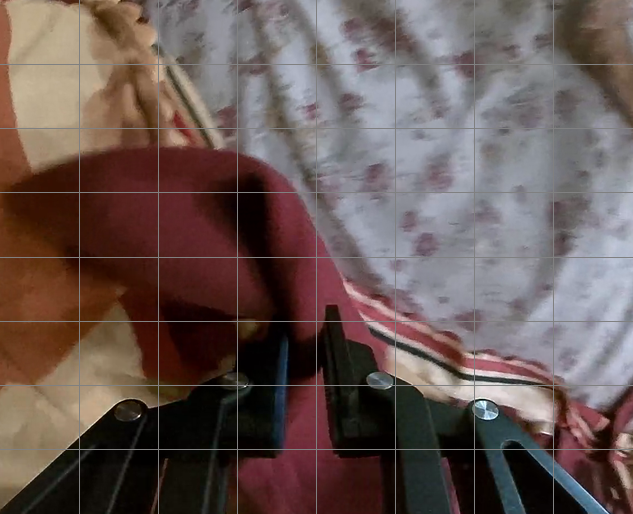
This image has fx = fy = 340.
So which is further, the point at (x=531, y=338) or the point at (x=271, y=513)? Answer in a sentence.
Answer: Given the point at (x=531, y=338) and the point at (x=271, y=513), the farther one from the lens is the point at (x=531, y=338).
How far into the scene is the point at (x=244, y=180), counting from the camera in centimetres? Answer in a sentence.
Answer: From the lens, the point at (x=244, y=180) is about 11.9 cm away.
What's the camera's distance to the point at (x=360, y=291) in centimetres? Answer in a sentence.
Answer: The photo places the point at (x=360, y=291) at a depth of 29.8 cm.
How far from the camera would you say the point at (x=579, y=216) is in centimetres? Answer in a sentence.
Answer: The distance from the camera to the point at (x=579, y=216) comes out to 28.2 cm.
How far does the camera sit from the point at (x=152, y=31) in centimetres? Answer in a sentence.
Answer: The distance from the camera to the point at (x=152, y=31) is 22.1 cm.
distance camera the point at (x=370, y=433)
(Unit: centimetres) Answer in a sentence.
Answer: The distance between the lens and the point at (x=370, y=433) is 6.7 cm.
